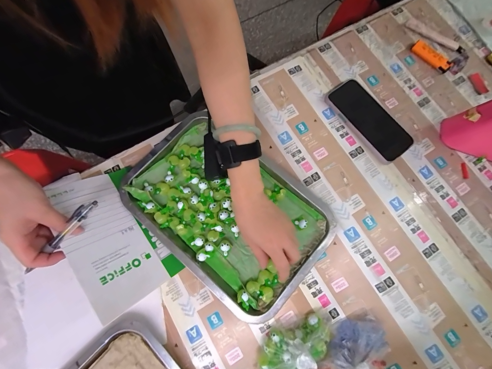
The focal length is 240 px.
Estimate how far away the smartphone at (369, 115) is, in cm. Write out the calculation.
Opposite edges: (336, 85), (401, 155)
True span parallel to the image plane ≈ 16.9 cm
Span in pixels = √((401 - 336)² + (155 - 85)²) = 96 px
Distance from the camera = focal length × true span / span in pixels = 240 × 16.9 / 96 = 42.2 cm
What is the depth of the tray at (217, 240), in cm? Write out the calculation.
Opposite edges: (156, 144), (299, 285)
True span parallel to the image plane ≈ 32.5 cm
Span in pixels = √((299 - 156)² + (285 - 144)²) = 201 px
Distance from the camera = focal length × true span / span in pixels = 240 × 32.5 / 201 = 38.8 cm
